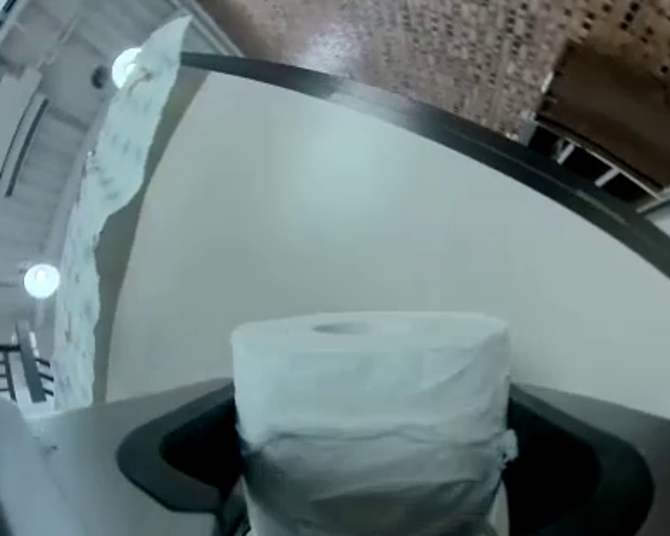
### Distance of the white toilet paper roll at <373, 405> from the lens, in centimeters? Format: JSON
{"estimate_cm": 5.3}

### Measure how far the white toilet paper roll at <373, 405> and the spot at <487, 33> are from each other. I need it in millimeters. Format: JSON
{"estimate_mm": 2284}

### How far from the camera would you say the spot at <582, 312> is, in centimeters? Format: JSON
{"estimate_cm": 12.3}

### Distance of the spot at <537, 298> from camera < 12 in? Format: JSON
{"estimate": true}

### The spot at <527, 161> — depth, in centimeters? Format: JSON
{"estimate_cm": 14.3}

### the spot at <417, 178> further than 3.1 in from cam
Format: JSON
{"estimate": true}

